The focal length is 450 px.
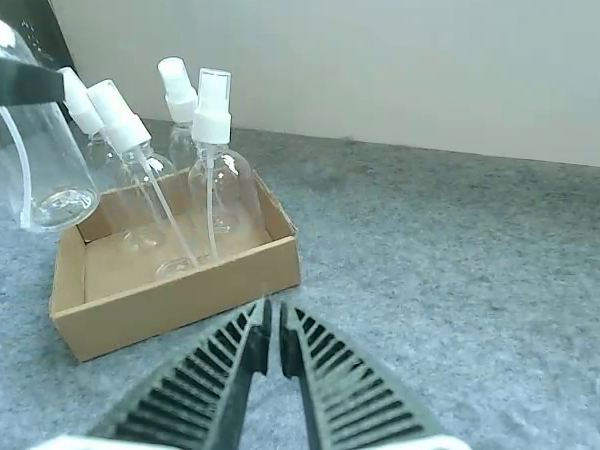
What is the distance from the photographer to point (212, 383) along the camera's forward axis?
0.10 meters

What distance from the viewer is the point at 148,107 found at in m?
0.64

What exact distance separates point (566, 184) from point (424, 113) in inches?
5.59

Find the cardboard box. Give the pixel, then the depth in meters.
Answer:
(178, 294), 0.278 meters

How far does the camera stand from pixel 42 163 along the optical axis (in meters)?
0.20

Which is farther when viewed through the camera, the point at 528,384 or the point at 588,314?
the point at 588,314

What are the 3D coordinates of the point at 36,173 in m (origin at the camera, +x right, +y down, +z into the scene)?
(-0.114, -0.022, 0.197)

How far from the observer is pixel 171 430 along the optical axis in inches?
3.28

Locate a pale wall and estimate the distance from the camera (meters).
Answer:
(394, 55), 0.424 meters

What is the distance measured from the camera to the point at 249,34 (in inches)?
19.39

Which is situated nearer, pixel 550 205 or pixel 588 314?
pixel 588 314

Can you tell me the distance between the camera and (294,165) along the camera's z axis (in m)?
0.47

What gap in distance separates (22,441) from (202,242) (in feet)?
0.58

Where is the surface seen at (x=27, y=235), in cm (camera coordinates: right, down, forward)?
(-25.1, 1.0, 42.1)

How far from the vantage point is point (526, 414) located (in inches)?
8.44

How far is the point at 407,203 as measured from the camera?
378mm

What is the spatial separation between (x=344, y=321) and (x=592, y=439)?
13.6 cm

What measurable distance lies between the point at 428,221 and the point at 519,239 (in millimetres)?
66

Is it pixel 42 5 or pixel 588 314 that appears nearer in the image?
pixel 588 314
